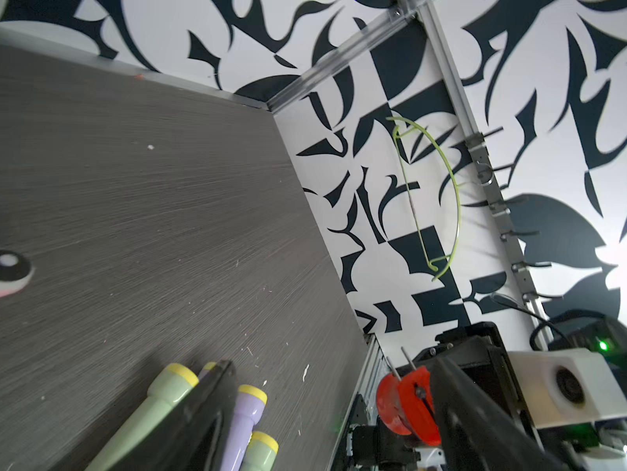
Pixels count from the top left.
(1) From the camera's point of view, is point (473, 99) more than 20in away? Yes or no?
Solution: yes
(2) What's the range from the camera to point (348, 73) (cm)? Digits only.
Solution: 71.0
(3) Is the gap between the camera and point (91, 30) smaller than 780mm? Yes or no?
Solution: yes
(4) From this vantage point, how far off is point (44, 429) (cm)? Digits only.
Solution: 24.7
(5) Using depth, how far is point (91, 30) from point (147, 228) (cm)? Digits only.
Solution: 25.4
